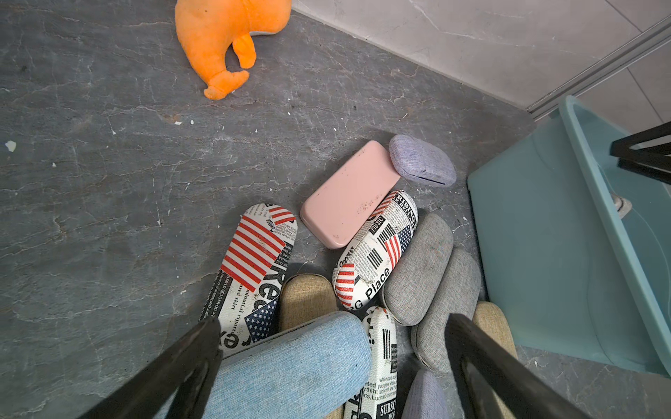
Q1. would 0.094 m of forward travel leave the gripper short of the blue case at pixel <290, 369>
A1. no

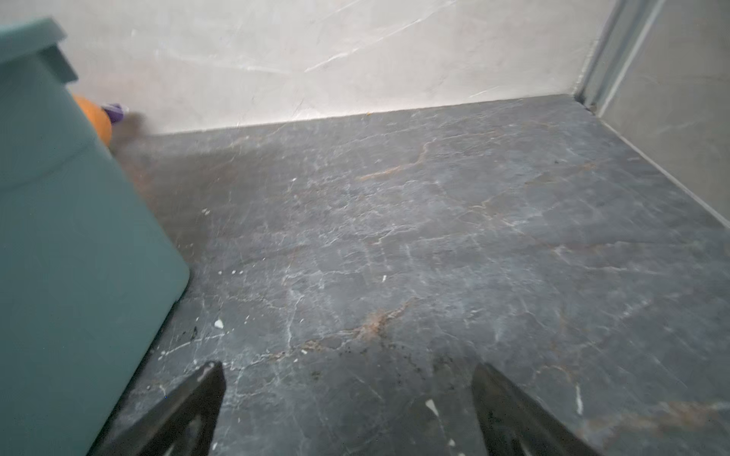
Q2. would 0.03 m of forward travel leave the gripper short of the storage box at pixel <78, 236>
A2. yes

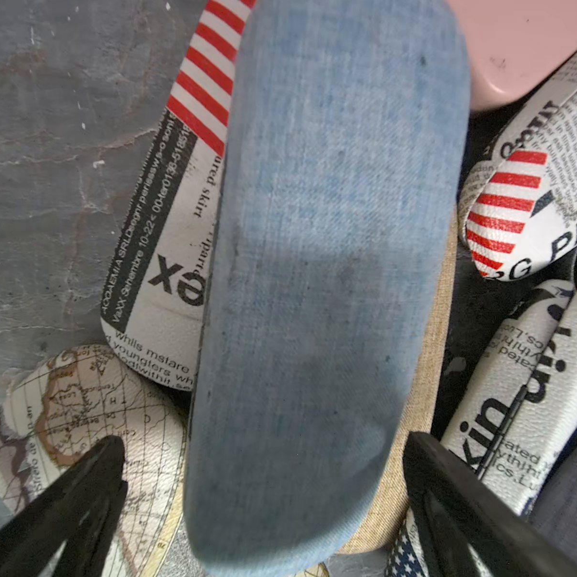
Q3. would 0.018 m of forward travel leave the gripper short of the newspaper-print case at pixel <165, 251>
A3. yes

